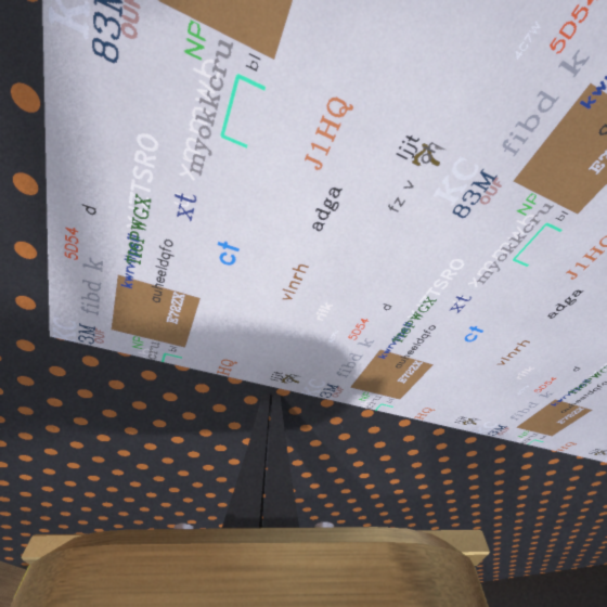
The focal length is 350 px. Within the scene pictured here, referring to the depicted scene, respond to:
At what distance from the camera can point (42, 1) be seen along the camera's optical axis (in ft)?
0.210

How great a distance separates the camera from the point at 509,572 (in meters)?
0.327

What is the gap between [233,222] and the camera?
9.3 cm

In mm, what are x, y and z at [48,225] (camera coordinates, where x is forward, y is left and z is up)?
(91, 67, 20)

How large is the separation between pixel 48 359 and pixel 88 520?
0.479ft

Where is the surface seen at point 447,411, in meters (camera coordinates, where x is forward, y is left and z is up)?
(0.154, -0.064, -0.048)

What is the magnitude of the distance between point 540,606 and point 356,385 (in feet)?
1.571

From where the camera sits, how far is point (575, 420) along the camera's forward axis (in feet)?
0.536

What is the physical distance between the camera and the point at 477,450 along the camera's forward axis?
178 millimetres

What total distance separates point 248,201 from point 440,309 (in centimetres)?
7.2

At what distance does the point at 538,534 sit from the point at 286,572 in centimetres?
29.1

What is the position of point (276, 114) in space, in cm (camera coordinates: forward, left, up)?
(7.7, 0.6, 4.2)

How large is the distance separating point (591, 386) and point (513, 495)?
10.9 cm

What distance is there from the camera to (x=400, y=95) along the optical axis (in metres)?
0.076

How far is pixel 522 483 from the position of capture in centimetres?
20.6

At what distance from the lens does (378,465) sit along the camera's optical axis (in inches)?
7.19

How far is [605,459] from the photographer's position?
190mm
